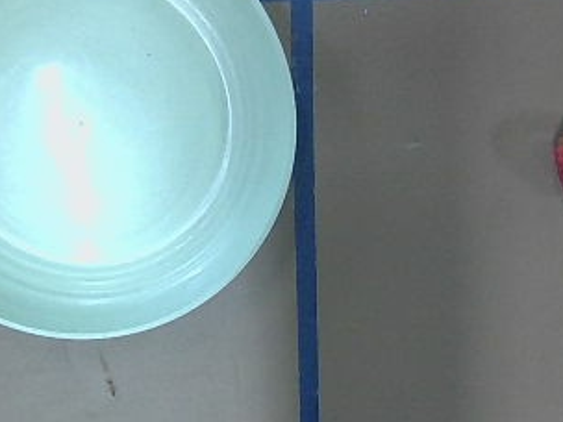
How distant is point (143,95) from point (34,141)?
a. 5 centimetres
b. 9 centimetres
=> a
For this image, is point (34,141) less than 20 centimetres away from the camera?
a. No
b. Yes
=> a
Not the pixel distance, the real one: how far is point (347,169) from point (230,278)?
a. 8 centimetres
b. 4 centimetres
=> a
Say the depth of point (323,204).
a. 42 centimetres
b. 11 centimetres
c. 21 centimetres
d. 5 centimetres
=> a
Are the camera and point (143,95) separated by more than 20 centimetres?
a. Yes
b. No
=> a
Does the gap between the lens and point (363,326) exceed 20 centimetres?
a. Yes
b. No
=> a
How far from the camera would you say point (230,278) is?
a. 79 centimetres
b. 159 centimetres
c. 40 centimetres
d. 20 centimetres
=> c
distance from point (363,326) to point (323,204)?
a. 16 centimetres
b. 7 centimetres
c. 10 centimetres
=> b
